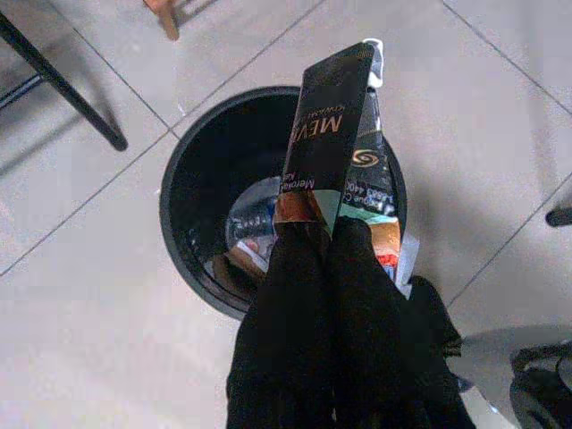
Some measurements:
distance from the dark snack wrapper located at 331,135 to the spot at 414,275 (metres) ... 0.552
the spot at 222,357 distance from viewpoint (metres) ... 0.579
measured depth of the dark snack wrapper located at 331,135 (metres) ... 0.109
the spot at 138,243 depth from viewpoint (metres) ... 0.612
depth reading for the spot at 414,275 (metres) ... 0.608
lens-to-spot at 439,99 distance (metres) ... 0.661
